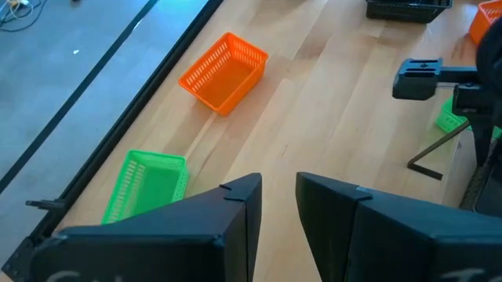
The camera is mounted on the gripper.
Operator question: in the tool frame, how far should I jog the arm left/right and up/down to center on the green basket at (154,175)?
Move the gripper 203 mm to the left and 171 mm down.

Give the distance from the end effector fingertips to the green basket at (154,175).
Close to 432 mm.

